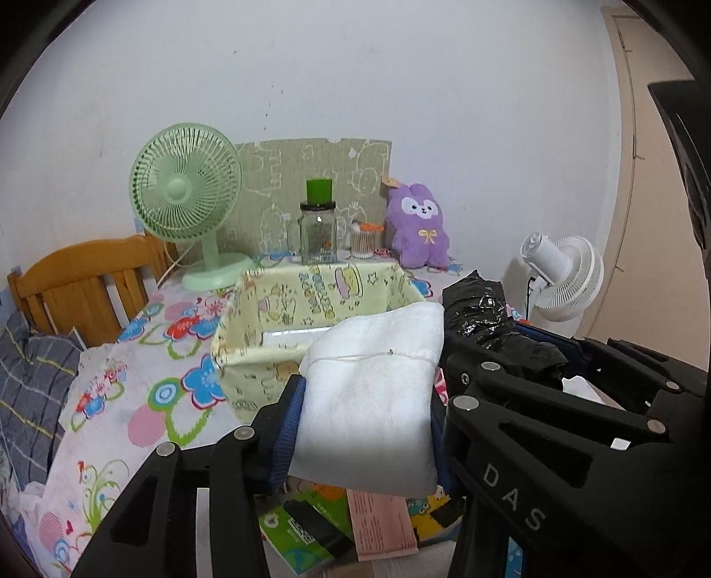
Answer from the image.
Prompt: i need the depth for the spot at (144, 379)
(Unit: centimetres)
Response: 27.2

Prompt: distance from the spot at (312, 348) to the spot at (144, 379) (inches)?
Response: 12.0

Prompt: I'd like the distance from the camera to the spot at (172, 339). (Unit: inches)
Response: 13.7

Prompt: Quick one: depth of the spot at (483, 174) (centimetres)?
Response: 65.4

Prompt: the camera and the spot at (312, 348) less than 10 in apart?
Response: yes

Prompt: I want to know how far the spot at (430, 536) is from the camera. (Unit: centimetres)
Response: 13.6

